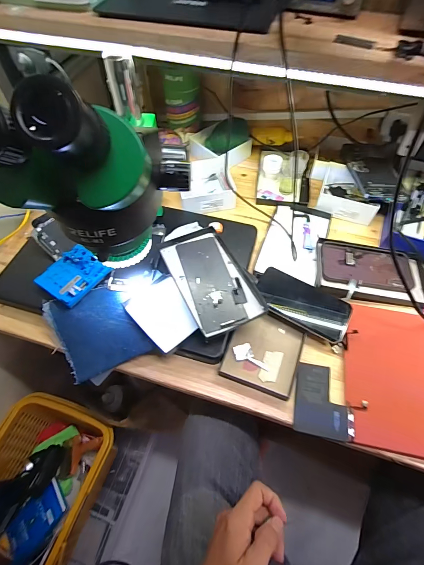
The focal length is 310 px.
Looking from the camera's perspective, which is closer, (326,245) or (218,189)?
(326,245)

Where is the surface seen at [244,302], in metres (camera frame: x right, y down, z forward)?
(0.046, 0.029, 0.440)

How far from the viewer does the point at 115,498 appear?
2.733 feet

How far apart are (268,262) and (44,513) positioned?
727 millimetres

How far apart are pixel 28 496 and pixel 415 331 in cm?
88.0

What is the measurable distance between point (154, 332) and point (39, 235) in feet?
0.87

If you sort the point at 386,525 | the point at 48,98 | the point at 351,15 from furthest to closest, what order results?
the point at 386,525 → the point at 351,15 → the point at 48,98

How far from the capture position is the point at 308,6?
0.34m

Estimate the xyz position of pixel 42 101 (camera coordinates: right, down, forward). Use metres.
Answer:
(-0.084, -0.090, 0.153)

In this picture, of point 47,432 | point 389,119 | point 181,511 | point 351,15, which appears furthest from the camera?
point 47,432

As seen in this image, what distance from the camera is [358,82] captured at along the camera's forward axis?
1.040 feet

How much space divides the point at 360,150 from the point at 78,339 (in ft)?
1.98

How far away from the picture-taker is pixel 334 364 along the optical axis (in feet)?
1.40

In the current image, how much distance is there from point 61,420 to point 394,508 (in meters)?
0.76

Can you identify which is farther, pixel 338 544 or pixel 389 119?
pixel 338 544

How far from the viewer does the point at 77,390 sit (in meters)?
0.80

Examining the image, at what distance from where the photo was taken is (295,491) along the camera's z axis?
886mm

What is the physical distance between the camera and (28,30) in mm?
366

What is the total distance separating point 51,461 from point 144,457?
227mm

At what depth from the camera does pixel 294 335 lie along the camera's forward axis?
45.3 centimetres

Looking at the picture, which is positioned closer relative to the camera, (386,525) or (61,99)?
(61,99)

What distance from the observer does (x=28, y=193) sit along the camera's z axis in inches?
9.07

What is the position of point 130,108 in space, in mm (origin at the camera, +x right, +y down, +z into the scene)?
(-103, -220, 390)
